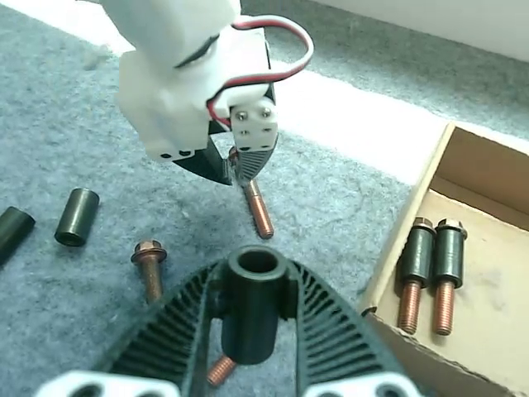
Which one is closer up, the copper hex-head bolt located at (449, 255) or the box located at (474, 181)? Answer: copper hex-head bolt
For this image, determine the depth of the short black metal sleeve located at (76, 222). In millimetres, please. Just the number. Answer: 228
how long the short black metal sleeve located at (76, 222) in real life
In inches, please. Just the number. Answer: 1.4
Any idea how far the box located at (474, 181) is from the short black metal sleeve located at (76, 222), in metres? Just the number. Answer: 0.273
